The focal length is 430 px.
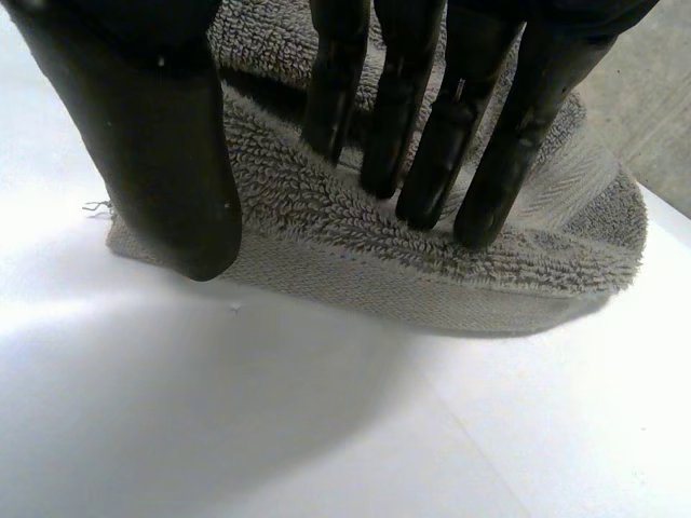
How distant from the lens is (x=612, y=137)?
0.54m

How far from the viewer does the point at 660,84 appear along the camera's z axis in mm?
501

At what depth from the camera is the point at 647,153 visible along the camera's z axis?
519 mm

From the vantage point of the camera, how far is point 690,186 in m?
0.49

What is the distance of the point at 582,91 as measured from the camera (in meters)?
0.56

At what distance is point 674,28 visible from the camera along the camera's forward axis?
1.591 feet

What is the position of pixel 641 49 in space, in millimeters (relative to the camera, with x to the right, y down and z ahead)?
(363, -250, 509)

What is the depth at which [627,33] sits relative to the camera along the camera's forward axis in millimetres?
517

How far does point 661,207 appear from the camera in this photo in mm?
474

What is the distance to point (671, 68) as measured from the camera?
49.1cm
